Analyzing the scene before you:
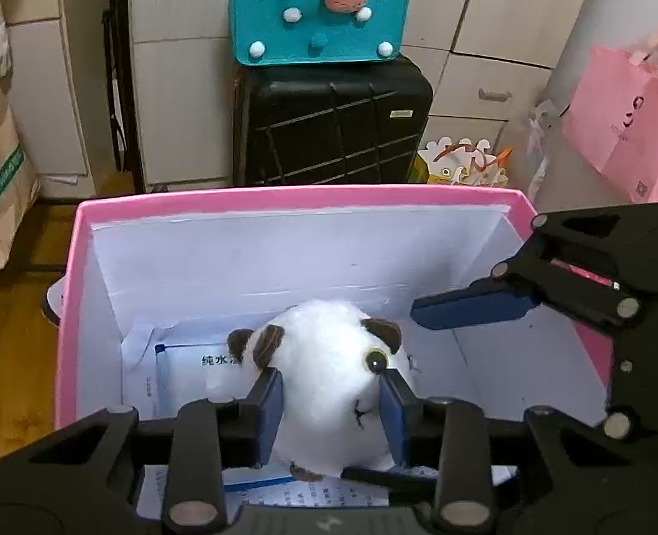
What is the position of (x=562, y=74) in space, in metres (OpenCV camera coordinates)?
(0.623, -0.518, 1.056)

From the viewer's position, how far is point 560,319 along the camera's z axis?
0.20 meters

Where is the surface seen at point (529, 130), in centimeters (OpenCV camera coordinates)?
(53.3, -36.6, 111.8)

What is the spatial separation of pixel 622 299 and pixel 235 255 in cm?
15.9

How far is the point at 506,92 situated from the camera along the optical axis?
1115mm

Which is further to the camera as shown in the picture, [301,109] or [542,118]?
[542,118]

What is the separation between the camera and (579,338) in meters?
0.18

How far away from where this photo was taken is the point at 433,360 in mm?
272

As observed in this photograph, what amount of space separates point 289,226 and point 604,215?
13.1cm

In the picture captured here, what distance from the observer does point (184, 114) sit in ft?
3.08

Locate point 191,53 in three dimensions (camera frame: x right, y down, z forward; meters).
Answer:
(-0.274, -0.429, 0.832)

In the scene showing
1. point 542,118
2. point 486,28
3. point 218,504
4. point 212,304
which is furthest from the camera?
point 542,118

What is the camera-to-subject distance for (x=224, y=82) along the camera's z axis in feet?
2.97

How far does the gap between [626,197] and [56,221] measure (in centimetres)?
143.4

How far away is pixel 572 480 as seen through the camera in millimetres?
65

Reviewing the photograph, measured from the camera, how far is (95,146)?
3.610 ft

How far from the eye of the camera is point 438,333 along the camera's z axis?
28.5cm

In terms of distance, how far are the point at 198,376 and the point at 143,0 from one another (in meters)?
0.79

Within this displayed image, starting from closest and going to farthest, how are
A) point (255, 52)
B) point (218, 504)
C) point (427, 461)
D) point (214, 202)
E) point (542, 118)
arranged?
point (218, 504)
point (427, 461)
point (214, 202)
point (255, 52)
point (542, 118)

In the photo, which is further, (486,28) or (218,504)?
(486,28)

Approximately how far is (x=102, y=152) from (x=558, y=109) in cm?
123.7

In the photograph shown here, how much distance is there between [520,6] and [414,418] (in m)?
1.11

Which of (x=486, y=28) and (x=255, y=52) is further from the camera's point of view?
(x=486, y=28)
